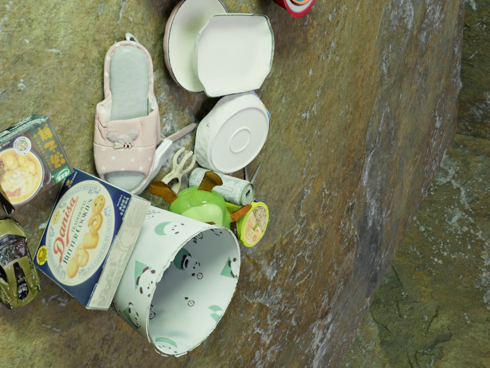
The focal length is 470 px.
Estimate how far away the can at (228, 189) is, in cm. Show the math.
Edges: (189, 178), (253, 196)
Physical span ≈ 14.9 cm
Span in pixels = sqrt((253 - 189)^2 + (196 - 178)^2) = 66 px
Distance = focal length * physical span / span in pixels = 470 * 14.9 / 66 = 106.1 cm
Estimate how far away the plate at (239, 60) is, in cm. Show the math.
Edges: (230, 13), (230, 94)
Physical span ≈ 16.9 cm
Span in pixels = 94 - 13 = 81 px
Distance = focal length * physical span / span in pixels = 470 * 16.9 / 81 = 98.1 cm
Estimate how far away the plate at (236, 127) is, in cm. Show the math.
Edges: (231, 94), (231, 173)
Physical span ≈ 17.9 cm
Span in pixels = 173 - 94 = 79 px
Distance = focal length * physical span / span in pixels = 470 * 17.9 / 79 = 106.5 cm
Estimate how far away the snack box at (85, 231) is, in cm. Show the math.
Edges: (111, 184), (66, 292)
Physical span ≈ 18.8 cm
Span in pixels = sqrt((111 - 66)^2 + (292 - 184)^2) = 117 px
Distance = focal length * physical span / span in pixels = 470 * 18.8 / 117 = 75.5 cm
